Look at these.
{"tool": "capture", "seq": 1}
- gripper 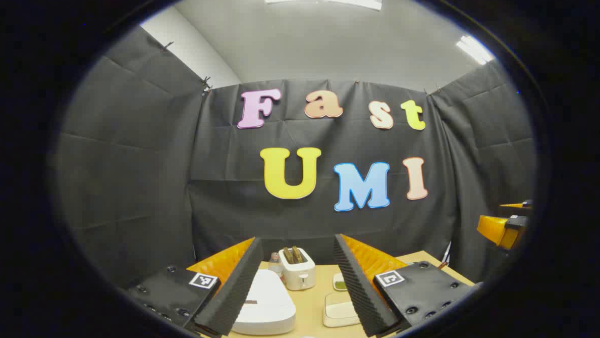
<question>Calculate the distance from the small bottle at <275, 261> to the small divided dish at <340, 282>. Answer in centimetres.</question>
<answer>Approx. 35.1 cm</answer>
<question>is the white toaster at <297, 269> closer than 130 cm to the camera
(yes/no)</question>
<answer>Yes</answer>
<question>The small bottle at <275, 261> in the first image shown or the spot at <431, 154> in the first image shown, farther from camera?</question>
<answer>The spot at <431, 154> in the first image shown</answer>
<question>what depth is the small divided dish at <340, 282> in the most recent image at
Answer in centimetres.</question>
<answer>Approx. 58.8 cm</answer>
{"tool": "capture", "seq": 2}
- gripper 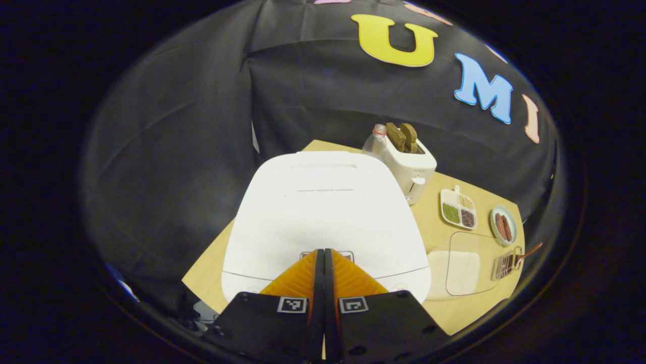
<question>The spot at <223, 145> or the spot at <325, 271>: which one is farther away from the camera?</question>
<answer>The spot at <223, 145></answer>
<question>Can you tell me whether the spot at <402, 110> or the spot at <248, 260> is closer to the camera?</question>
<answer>The spot at <248, 260></answer>
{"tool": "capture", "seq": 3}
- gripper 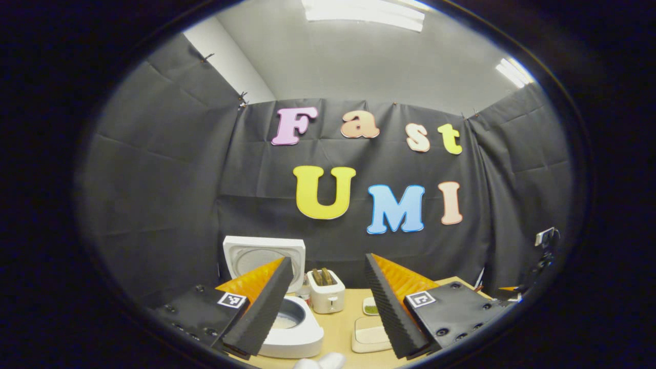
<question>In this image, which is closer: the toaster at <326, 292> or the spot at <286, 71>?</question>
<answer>The toaster at <326, 292></answer>
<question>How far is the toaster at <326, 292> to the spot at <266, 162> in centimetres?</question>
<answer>Approx. 90.0 cm</answer>
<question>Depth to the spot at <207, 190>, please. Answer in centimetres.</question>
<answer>Approx. 83.2 cm</answer>
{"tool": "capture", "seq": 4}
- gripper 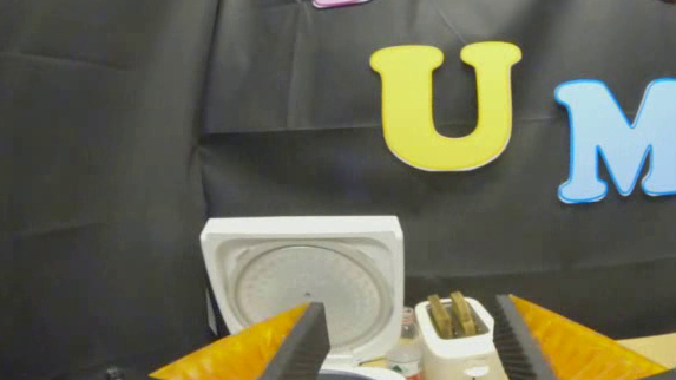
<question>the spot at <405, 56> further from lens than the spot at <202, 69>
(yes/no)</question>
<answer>No</answer>
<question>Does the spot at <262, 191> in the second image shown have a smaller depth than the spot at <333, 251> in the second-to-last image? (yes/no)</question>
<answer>Yes</answer>
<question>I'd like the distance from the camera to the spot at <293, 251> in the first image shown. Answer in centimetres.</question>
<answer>Approx. 68.2 cm</answer>
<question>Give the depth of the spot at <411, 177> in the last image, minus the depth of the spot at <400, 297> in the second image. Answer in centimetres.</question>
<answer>82.9 cm</answer>
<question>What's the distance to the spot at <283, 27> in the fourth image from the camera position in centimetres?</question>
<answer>Approx. 99.3 cm</answer>
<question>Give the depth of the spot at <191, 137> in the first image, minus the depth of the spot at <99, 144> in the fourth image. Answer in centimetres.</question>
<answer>18.3 cm</answer>
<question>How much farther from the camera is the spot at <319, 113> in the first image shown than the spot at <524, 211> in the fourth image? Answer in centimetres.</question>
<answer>20.2 cm</answer>
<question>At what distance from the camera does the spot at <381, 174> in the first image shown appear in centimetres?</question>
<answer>Approx. 92.9 cm</answer>
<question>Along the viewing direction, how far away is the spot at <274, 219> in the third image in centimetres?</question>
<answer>Approx. 92.7 cm</answer>
